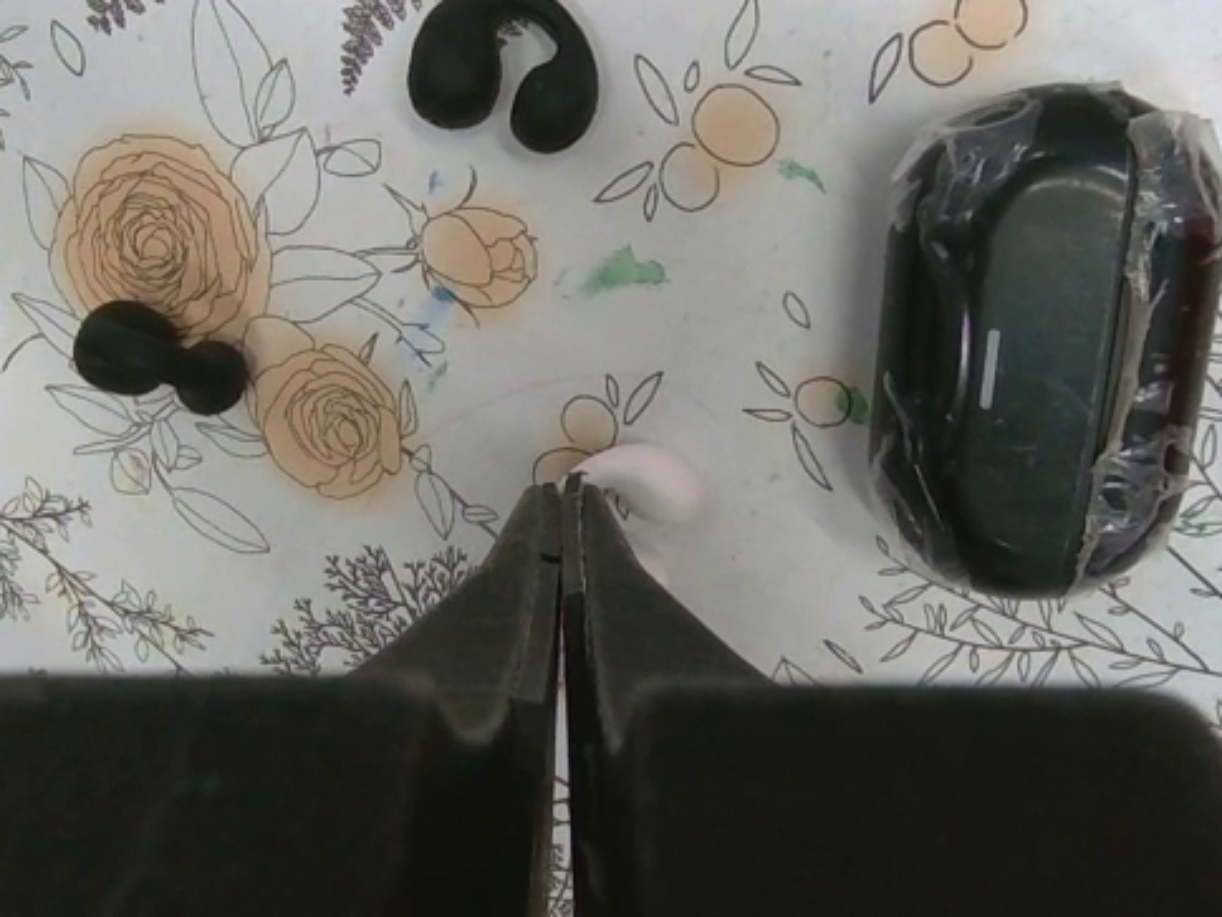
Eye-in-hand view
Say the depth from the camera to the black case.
4.7 inches.
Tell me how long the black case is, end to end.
2.5 inches.
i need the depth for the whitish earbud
6.1 inches.
